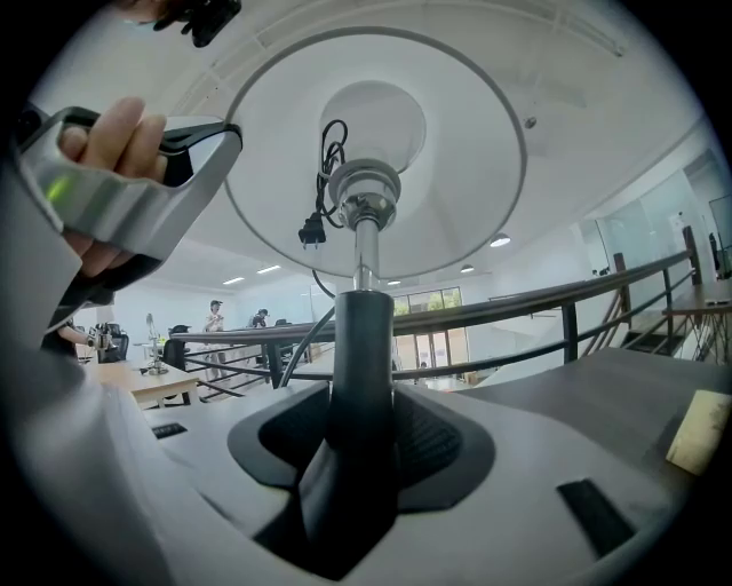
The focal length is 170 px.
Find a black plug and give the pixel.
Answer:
(311,235)

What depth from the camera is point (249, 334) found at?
85.3 centimetres

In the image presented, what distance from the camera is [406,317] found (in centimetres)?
66.3

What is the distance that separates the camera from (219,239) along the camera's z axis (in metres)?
1.842

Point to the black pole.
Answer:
[364, 342]

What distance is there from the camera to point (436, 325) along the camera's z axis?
2.017 feet
